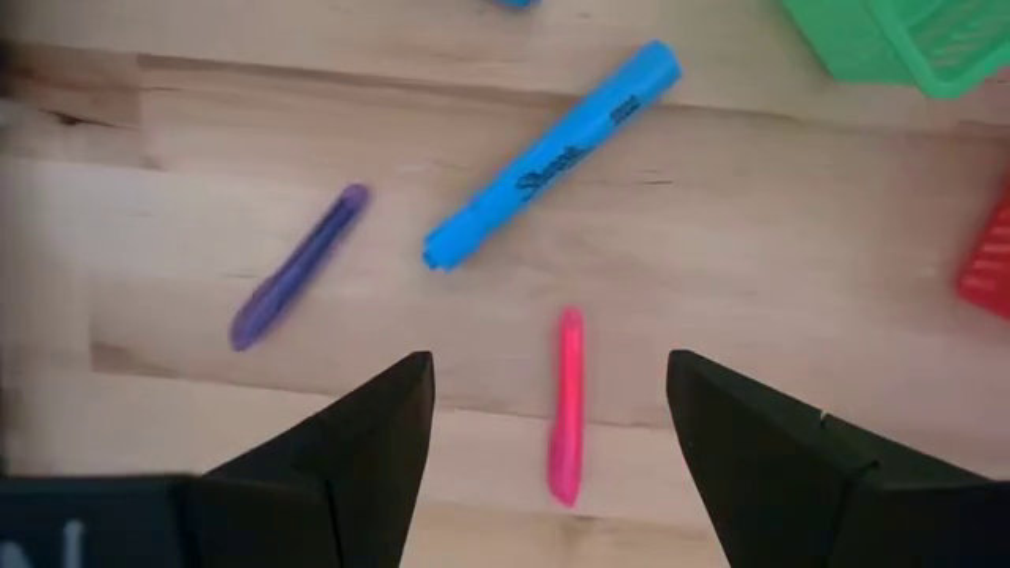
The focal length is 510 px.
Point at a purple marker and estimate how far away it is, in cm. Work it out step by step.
Position in the image: (297, 272)
Edge pixels: (232, 348), (366, 186)
Size in pixels = sqrt((366 - 232)^2 + (348 - 186)^2) = 210 px
Real size ≈ 9.5 cm
Depth = focal length * real size / size in pixels = 510 * 9.5 / 210 = 23.1 cm
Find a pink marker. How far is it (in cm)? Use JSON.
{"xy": [564, 412], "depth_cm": 22.3}
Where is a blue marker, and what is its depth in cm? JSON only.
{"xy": [551, 155], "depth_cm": 19.3}
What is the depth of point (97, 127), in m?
0.21
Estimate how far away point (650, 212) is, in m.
0.21
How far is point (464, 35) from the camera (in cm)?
20.1
